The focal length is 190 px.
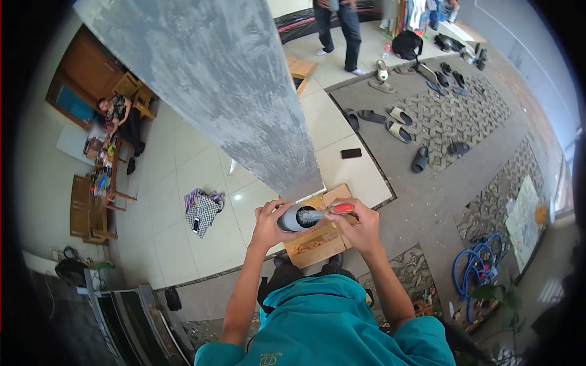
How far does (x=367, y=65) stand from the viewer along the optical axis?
1532 mm

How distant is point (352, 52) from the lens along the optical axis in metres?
1.41

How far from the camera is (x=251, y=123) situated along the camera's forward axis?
18.35 inches

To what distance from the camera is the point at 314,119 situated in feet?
5.00

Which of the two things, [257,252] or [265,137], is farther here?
[265,137]

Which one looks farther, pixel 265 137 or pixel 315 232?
pixel 315 232

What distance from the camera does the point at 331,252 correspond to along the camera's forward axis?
1.23m

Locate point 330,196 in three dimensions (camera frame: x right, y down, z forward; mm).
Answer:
(197, 105, 1277)

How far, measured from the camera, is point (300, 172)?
88.3 centimetres

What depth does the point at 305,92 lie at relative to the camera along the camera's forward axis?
162.3 cm

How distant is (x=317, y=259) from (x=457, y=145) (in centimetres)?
157.4

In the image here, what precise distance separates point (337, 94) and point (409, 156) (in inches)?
34.02

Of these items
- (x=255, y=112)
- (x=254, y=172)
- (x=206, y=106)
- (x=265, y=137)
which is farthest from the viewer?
(x=254, y=172)

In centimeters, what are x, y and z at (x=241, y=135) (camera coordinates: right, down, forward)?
(-16.4, -12.5, 49.0)

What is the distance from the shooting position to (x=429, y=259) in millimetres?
1113

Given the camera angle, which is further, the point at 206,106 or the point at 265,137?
the point at 265,137

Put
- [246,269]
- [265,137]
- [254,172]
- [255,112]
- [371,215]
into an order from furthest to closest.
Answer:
1. [254,172]
2. [265,137]
3. [255,112]
4. [246,269]
5. [371,215]

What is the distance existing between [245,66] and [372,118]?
1.41 meters

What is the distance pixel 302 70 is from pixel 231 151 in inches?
57.21

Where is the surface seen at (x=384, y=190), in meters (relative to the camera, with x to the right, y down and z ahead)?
(0.626, 0.070, 1.316)

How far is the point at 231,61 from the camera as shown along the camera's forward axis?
0.926 ft

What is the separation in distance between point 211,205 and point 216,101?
4.359 feet

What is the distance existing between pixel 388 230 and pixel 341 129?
88.1cm
